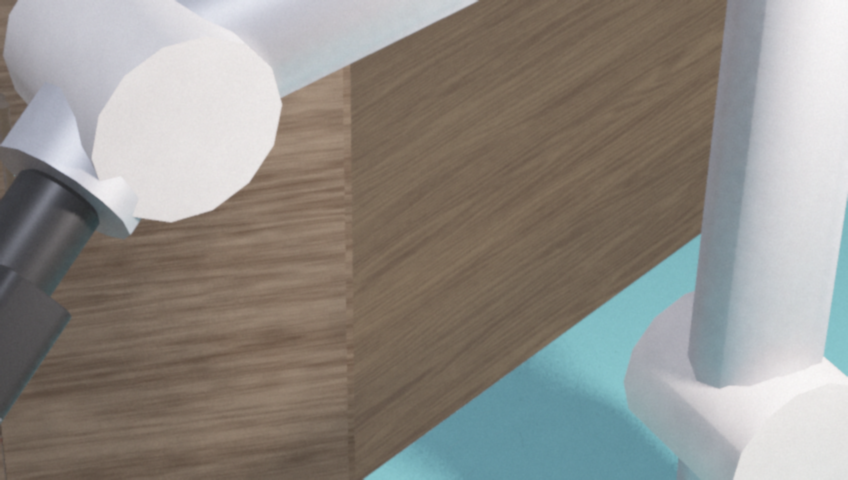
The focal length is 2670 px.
Find the depth of the spot at pixel (457, 290). Report lengths in metres. Just the number.
3.05
By what amount is the spot at pixel (650, 366) deeper than the spot at pixel (89, 215)? Report lengths in metres. Just the number.
0.25
Where along the depth axis is the spot at pixel (354, 247), counting from the camera? Report lengths in metres. Just the number.
3.12
How far back from the spot at pixel (673, 440) is the spot at pixel (390, 91) along the optical axis? Report lengths in metres. Just the number.
1.87
how far is the spot at pixel (457, 290) from the spot at pixel (650, 366) in real life
Report lengths in metres. Just the number.
1.51
